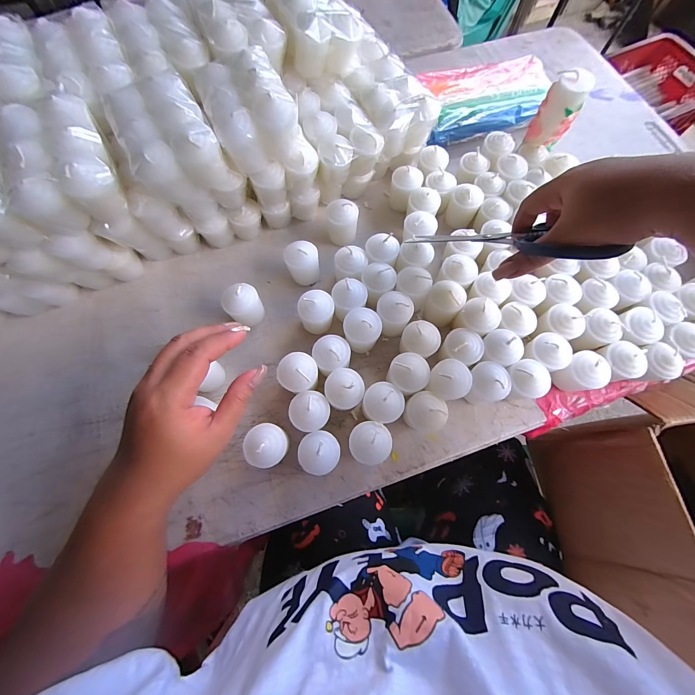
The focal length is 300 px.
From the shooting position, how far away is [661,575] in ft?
1.08

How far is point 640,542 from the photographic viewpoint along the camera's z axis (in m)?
0.34

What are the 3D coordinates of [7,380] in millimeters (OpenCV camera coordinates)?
(-366, 35, 327)

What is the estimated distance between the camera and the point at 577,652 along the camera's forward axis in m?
0.16

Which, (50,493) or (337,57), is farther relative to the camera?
(337,57)

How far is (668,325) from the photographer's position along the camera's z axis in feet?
1.03

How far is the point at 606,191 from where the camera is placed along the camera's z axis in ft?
0.62

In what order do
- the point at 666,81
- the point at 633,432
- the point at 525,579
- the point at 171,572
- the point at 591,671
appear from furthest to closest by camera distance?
the point at 666,81
the point at 633,432
the point at 171,572
the point at 525,579
the point at 591,671

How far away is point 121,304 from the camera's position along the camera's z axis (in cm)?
35.5

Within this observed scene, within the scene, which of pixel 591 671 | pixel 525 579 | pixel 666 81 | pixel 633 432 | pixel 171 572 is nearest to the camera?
pixel 591 671

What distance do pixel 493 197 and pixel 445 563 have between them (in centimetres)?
39.1

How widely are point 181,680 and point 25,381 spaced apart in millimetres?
322

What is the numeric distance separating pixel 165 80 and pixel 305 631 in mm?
448

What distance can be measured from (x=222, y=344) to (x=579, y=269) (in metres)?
0.38

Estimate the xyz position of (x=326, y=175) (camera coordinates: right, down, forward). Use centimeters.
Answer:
(-2.4, -19.8, 35.0)

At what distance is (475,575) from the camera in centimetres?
22.3

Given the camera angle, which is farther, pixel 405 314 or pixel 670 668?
pixel 405 314

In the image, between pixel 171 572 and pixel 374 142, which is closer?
pixel 171 572

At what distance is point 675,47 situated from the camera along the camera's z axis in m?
1.24

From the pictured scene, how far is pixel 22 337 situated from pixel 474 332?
0.49m

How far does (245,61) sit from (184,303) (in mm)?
247

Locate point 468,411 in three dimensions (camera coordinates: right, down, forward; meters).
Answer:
(0.129, 0.068, 0.322)

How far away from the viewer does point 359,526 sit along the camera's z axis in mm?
426
